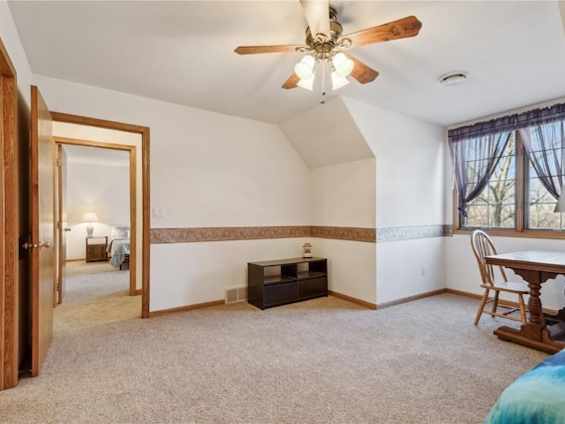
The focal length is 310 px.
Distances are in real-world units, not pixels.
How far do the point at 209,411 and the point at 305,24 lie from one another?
238 cm

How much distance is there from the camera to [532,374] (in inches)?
40.1

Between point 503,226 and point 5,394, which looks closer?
point 5,394

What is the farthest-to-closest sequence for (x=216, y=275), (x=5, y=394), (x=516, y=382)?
1. (x=216, y=275)
2. (x=5, y=394)
3. (x=516, y=382)

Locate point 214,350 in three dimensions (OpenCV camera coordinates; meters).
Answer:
(-0.54, 1.11, 2.53)

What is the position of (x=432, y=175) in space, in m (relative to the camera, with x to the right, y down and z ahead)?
(2.03, -0.50, 4.25)

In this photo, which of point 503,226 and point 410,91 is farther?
point 503,226

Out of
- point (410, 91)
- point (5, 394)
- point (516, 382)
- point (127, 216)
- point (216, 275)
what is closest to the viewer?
point (516, 382)

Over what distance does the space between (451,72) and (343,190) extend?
1775mm

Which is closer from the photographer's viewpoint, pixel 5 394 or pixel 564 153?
pixel 5 394

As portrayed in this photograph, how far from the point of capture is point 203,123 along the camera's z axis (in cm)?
365

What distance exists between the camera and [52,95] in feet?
9.28

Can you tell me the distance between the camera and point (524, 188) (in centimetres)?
363

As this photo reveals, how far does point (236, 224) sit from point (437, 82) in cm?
261

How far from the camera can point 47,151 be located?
2.45 m

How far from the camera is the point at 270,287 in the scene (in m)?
3.66

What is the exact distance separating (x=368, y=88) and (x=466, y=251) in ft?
8.46

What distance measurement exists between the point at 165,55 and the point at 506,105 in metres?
3.55

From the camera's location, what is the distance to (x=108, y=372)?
218 centimetres

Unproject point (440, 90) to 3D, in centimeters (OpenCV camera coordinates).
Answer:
(155, -119, 309)

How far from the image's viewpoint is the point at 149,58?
246 cm

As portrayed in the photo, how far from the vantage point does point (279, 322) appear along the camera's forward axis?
3.18 metres

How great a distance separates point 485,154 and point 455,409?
3225 mm
